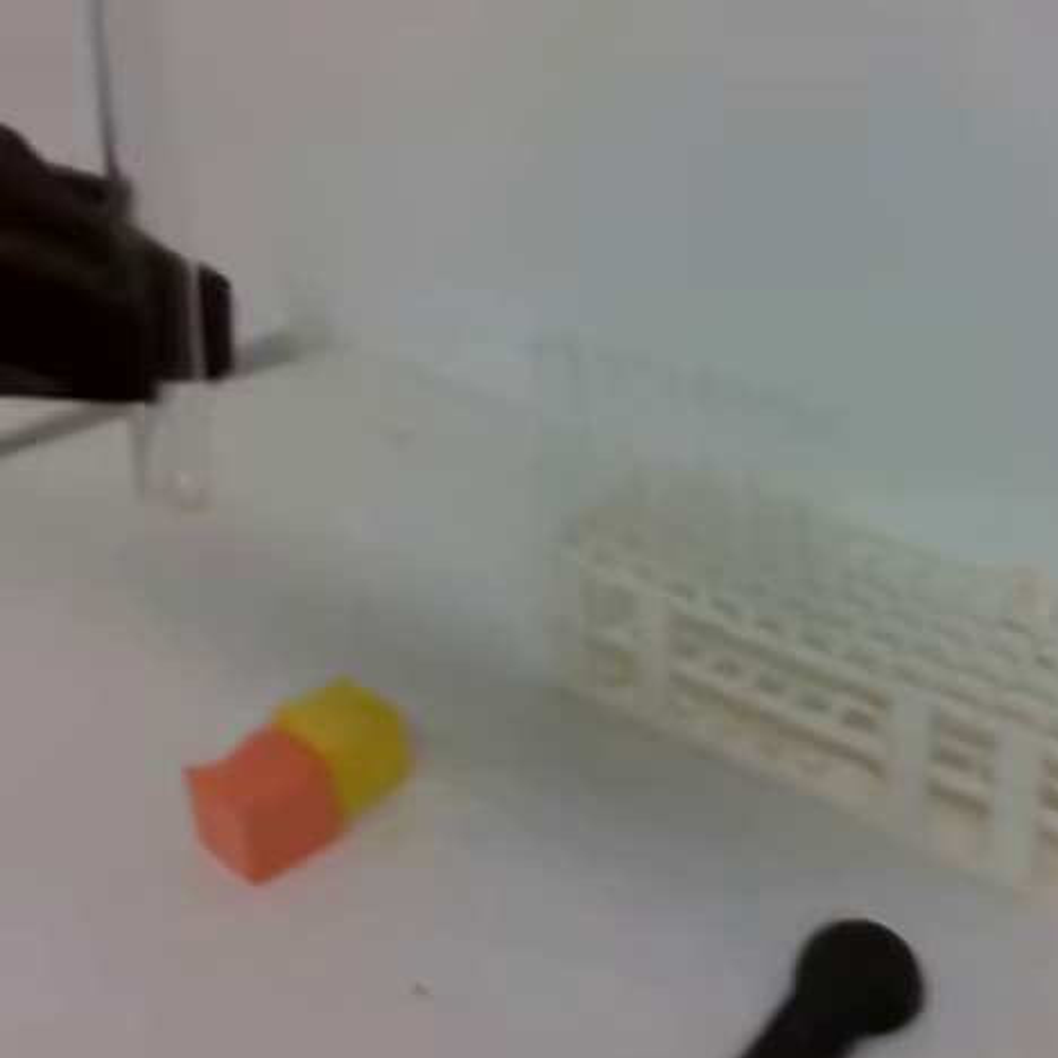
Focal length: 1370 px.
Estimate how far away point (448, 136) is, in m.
0.770
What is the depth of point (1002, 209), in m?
0.576
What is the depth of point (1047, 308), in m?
0.585
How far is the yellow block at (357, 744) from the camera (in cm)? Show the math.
Physical size ≈ 4.5 cm
Edge pixels: (315, 692), (391, 787)
Size in the image = sqrt((391 - 315)^2 + (787 - 692)^2) = 122 px
Distance = focal length * physical size / size in the image = 1370 * 4.5 / 122 = 50.5 cm
